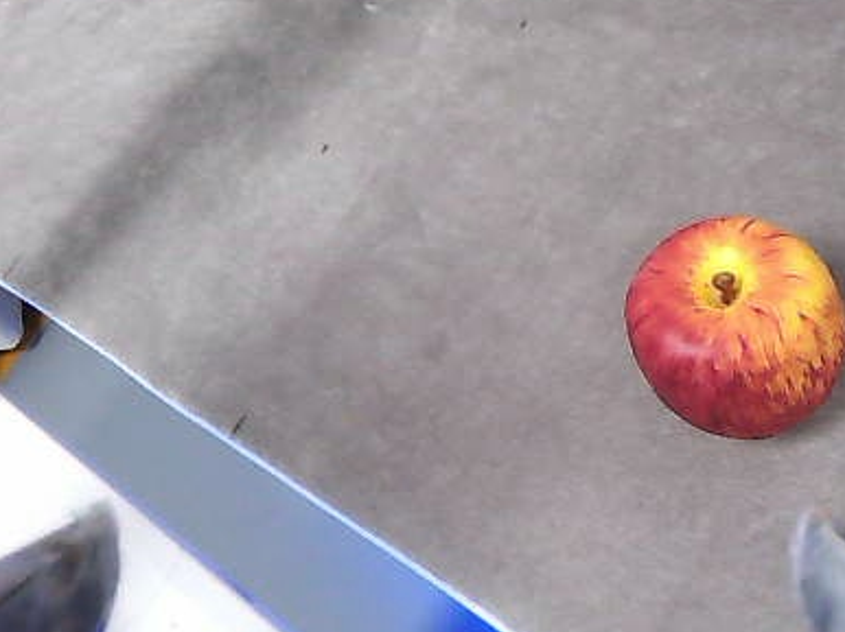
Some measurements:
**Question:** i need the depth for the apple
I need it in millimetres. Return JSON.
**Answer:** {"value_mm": 310}

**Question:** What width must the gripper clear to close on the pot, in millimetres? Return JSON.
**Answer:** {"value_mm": null}

